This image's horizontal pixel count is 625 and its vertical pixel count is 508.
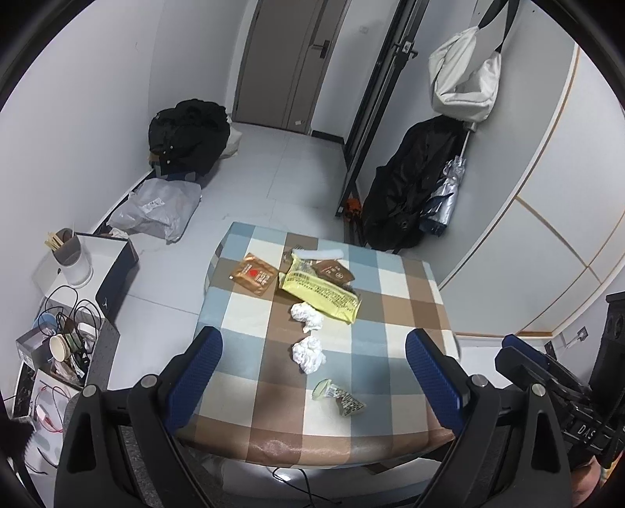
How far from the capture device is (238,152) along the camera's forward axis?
1.586 meters

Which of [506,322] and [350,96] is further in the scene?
[350,96]

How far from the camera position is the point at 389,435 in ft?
0.835

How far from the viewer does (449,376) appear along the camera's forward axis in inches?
2.61

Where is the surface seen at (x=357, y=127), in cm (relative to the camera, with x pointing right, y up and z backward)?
(42.1, 128.2, -193.9)

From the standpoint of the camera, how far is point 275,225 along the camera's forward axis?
1.136 m

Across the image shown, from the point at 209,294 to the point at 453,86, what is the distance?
0.675 meters

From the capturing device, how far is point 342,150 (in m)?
2.186

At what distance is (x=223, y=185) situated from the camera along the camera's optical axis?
1.258 m

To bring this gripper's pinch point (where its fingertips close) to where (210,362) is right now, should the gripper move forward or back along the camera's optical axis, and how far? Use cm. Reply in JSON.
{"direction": "back", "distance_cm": 3.8}

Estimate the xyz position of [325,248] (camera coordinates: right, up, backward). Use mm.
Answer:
(26, 34, -462)

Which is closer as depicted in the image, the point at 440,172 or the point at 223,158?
the point at 440,172

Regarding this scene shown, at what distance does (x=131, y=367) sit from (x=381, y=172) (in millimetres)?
1037

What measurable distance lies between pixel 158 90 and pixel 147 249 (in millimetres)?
878

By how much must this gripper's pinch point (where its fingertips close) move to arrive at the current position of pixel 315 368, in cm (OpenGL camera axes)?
(0.4, -9.8, -16.3)

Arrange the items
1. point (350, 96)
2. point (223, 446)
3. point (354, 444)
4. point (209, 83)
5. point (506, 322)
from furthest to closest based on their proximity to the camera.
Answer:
1. point (350, 96)
2. point (209, 83)
3. point (506, 322)
4. point (354, 444)
5. point (223, 446)

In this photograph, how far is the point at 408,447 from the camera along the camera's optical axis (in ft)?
0.802

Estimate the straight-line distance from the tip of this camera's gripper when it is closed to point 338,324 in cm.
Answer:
23.7

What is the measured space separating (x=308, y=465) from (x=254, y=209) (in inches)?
44.47

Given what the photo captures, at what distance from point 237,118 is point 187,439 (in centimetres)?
270.0

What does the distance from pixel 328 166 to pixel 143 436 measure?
1.939 m

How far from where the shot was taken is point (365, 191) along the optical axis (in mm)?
1275

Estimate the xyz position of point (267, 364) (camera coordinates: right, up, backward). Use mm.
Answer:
(-57, -127, -288)

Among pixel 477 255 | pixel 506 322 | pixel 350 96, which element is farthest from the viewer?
pixel 350 96

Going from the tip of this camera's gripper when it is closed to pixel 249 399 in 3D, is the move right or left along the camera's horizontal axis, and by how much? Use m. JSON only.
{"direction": "left", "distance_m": 0.075}

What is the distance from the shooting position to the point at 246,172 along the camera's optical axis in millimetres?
1419

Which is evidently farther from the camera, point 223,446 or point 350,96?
point 350,96
